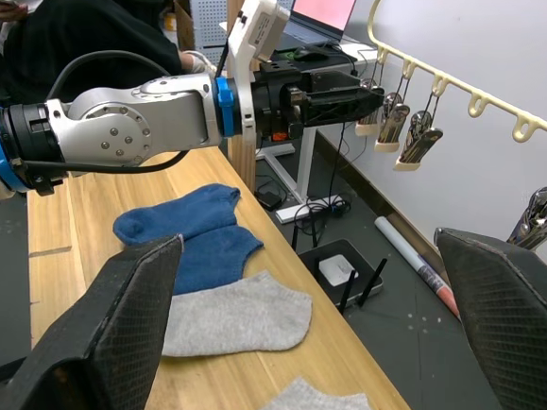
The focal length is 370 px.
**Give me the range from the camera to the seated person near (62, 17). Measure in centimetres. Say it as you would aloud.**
eighty-three centimetres

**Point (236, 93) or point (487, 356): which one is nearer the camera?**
point (487, 356)

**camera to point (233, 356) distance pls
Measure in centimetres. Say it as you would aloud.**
thirty-seven centimetres

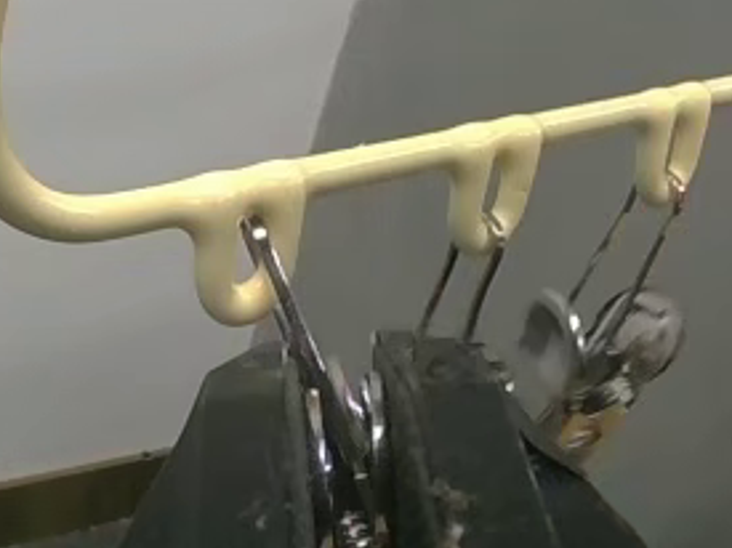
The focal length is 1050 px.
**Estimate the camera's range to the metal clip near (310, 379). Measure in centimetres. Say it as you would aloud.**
ten centimetres

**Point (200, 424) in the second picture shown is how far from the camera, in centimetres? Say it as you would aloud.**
eight centimetres

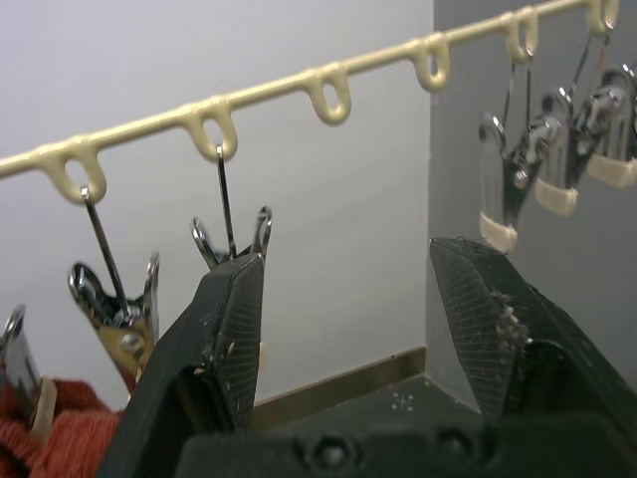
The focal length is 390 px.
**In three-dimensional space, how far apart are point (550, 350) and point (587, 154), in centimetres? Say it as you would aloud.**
seventeen centimetres

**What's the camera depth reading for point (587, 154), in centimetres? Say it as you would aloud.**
nineteen centimetres

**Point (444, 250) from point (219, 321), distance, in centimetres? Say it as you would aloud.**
six centimetres

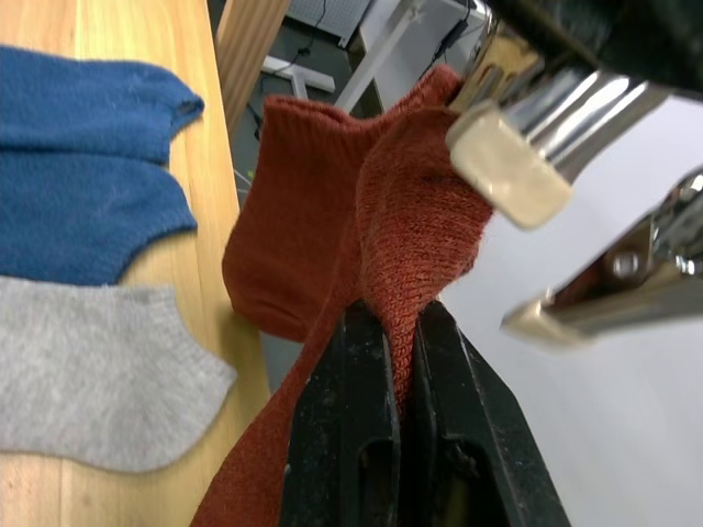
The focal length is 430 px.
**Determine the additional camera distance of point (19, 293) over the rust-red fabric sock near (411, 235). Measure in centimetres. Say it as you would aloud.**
thirteen centimetres

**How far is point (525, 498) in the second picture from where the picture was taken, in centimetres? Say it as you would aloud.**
seven centimetres

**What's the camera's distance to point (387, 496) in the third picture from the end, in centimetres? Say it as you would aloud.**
nine centimetres

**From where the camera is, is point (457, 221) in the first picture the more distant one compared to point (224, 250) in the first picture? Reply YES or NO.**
YES

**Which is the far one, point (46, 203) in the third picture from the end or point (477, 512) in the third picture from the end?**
point (46, 203) in the third picture from the end

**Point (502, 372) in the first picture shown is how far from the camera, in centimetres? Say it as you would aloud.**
eight centimetres

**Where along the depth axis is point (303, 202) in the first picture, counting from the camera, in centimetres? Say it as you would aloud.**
one hundred forty-five centimetres

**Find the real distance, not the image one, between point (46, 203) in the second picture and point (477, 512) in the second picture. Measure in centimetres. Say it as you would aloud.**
six centimetres

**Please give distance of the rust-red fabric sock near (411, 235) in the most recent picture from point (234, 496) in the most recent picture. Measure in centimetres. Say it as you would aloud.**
seven centimetres

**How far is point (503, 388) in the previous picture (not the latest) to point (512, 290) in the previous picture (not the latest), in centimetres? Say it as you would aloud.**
two centimetres

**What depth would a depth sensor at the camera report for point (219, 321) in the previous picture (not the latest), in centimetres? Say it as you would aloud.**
seven centimetres

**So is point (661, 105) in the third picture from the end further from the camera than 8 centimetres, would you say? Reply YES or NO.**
YES

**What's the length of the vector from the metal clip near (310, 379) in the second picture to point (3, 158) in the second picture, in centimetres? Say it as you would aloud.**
four centimetres

